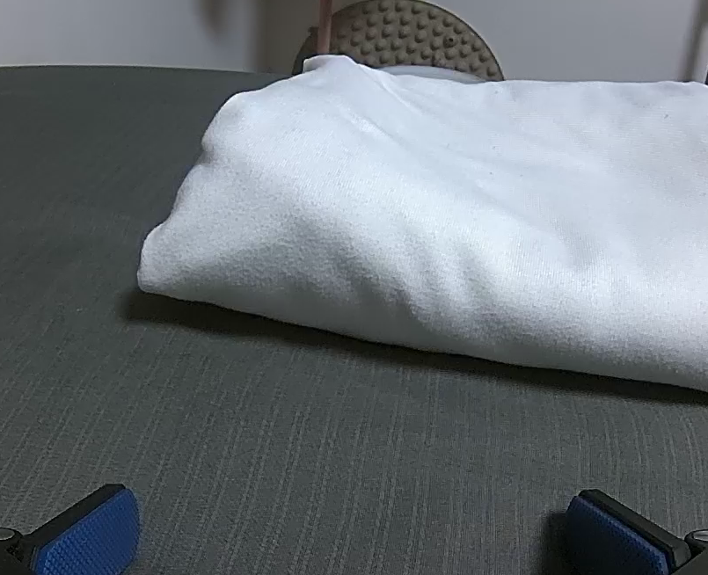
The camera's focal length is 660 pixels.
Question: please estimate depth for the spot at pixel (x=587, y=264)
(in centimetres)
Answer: Roughly 17.1 cm

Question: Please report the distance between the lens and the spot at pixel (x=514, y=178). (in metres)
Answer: Roughly 0.214 m

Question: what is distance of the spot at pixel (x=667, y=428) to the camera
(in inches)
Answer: Roughly 6.5 in

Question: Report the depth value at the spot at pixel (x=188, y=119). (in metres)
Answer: Roughly 0.357 m

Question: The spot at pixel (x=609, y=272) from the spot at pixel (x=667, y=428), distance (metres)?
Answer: Roughly 0.046 m

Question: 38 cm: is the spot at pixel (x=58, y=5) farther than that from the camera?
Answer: Yes

